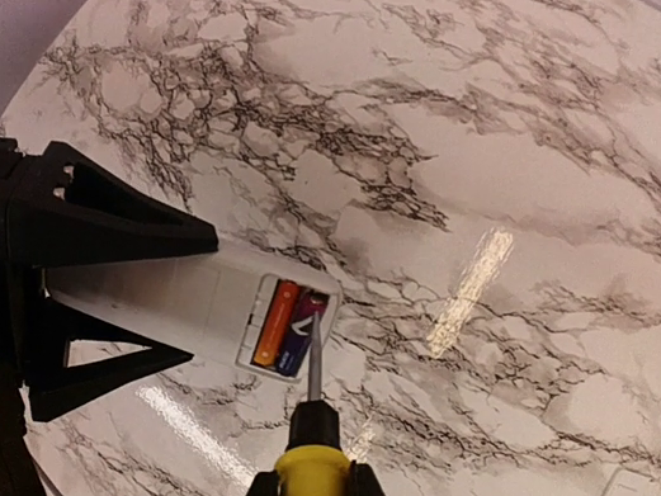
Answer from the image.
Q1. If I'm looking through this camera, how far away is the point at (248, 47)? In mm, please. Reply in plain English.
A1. The camera depth at the point at (248, 47) is 377 millimetres.

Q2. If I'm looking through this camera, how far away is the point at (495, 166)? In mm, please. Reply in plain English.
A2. The camera depth at the point at (495, 166) is 304 millimetres.

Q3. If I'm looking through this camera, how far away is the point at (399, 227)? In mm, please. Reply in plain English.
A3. The camera depth at the point at (399, 227) is 307 millimetres.

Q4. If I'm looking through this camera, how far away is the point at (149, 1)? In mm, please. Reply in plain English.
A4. The camera depth at the point at (149, 1) is 432 millimetres.

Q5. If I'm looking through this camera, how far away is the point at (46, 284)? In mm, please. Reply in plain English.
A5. The camera depth at the point at (46, 284) is 164 millimetres.

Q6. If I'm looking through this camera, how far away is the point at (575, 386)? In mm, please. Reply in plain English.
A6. The camera depth at the point at (575, 386) is 256 millimetres.

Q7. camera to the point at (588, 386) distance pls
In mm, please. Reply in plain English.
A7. The camera is separated from the point at (588, 386) by 254 millimetres.

